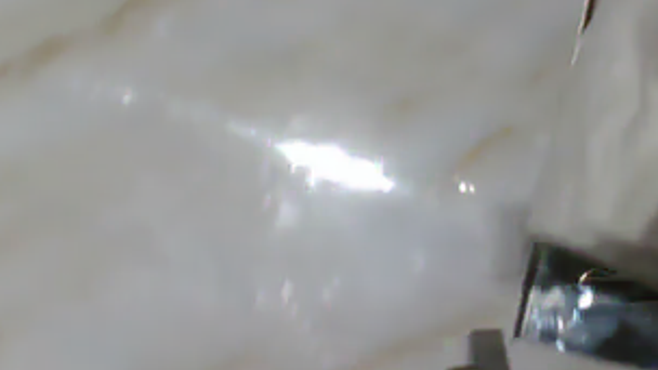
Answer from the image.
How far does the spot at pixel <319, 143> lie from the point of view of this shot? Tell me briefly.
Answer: Close to 37.8 centimeters.
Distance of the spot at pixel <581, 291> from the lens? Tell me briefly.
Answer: Close to 36.3 centimeters.
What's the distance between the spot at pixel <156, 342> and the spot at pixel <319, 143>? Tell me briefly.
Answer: 10.0 centimeters
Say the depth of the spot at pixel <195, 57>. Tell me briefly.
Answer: It's roughly 38.3 centimeters from the lens.
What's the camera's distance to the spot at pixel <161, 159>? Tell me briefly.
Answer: Around 38.8 centimeters.
